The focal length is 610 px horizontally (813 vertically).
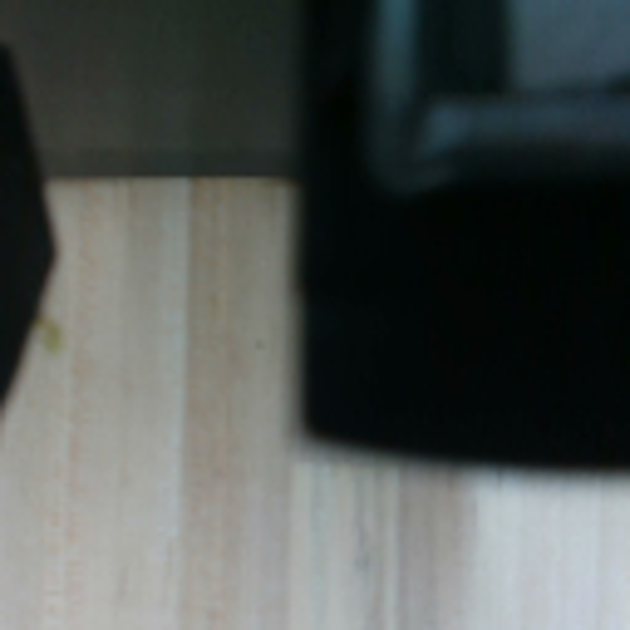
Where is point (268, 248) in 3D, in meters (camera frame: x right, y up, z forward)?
(-0.014, 0.014, 0.180)

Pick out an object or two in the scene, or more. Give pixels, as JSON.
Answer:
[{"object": "fryer", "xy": [479, 273]}]

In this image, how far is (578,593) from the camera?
171 millimetres

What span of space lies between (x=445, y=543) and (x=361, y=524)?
2.4 centimetres

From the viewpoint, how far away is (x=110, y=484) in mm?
180

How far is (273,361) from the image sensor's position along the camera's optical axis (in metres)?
0.18

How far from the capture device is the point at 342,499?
0.18m

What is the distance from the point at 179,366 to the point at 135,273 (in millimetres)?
25

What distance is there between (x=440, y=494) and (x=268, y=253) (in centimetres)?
7.2

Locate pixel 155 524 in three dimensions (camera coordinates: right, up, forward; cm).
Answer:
(-4.7, -4.6, 17.9)

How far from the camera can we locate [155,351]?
0.593 feet

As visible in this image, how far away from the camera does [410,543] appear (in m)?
0.17

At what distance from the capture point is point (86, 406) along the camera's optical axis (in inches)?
7.15

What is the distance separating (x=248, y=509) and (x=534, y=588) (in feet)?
0.27

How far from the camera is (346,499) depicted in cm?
17.6
